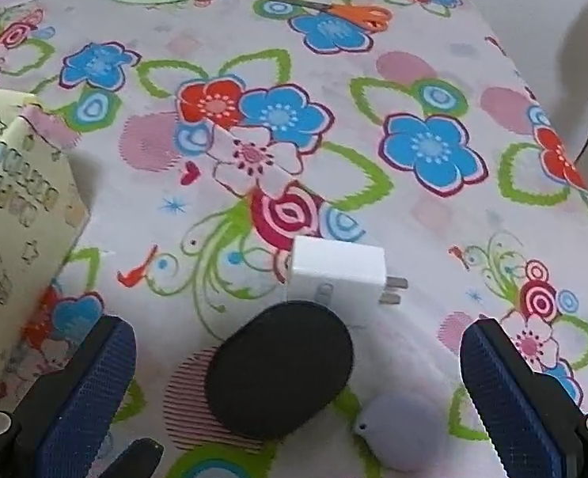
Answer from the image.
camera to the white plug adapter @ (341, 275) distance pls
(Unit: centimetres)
22.4 centimetres
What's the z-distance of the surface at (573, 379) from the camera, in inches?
9.3 inches
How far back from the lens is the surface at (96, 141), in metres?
0.323 metres
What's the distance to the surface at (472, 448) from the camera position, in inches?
8.4 inches
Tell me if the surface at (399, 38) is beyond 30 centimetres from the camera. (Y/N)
Y
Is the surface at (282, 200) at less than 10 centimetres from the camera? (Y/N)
N
